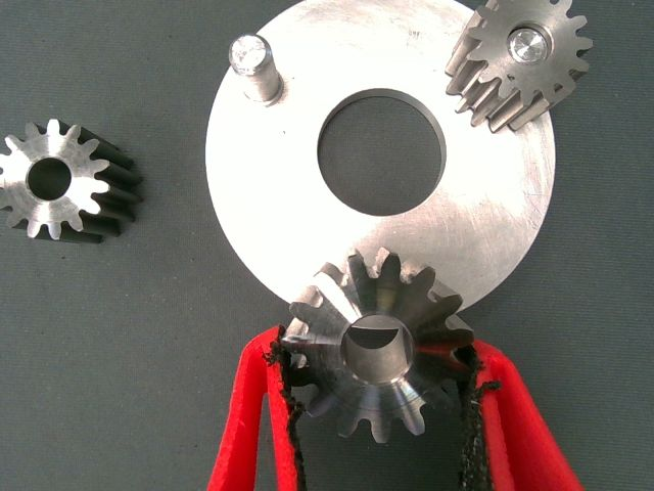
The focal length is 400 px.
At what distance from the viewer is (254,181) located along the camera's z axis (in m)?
0.15

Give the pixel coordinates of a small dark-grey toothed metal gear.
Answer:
[378,353]

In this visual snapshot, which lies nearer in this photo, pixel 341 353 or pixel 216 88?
pixel 341 353

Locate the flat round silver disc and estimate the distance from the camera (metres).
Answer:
[491, 235], 0.155 metres

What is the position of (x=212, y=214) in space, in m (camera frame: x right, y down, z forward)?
(-0.049, -0.014, 0.158)

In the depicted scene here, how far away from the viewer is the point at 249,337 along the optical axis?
0.513 ft

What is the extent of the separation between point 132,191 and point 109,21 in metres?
0.07

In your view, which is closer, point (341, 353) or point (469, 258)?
point (341, 353)

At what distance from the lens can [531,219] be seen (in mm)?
156

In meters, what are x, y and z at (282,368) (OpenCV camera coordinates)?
(-0.010, 0.024, 0.080)

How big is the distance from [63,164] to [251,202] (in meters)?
0.07

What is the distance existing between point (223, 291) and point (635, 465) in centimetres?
17.9

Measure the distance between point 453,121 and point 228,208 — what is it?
0.308 feet

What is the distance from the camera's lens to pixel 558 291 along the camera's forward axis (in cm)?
16.1

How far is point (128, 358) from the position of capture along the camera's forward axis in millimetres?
156

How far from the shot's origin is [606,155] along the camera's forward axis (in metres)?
0.16

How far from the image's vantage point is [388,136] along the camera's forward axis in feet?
0.53

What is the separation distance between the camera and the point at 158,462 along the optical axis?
0.507 feet
